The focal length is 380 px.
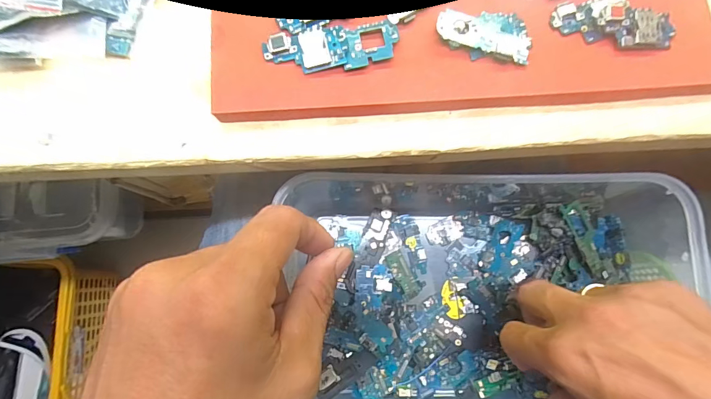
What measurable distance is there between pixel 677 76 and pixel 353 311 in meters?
0.224

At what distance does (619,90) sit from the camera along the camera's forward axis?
18.7cm

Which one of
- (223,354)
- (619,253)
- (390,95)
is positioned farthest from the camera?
(619,253)

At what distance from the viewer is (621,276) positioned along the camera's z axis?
0.271m

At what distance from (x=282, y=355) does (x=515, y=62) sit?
6.50 inches

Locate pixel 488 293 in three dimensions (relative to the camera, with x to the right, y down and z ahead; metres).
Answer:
(0.097, 0.068, 0.279)

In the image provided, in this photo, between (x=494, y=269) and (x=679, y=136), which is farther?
(x=494, y=269)

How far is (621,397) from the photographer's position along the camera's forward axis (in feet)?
0.555

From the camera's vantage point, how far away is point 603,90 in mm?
187

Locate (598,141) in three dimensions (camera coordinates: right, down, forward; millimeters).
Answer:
(117, -28, 184)

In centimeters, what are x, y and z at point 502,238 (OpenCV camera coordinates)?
(11.4, 3.0, 29.5)

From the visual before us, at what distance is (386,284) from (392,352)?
49mm

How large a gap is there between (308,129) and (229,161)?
0.041 m

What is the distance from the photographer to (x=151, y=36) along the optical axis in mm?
189

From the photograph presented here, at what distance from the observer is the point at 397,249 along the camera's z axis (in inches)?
11.27

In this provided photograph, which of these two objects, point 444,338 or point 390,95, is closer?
point 390,95

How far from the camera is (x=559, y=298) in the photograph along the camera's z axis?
0.213m

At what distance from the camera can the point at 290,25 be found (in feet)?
0.603

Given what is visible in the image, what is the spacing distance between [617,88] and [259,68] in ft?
0.572

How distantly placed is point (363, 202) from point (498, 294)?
0.396 feet

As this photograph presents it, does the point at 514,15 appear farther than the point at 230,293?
Yes

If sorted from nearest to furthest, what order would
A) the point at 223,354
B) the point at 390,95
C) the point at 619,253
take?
the point at 223,354, the point at 390,95, the point at 619,253

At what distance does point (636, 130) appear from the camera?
7.36 inches
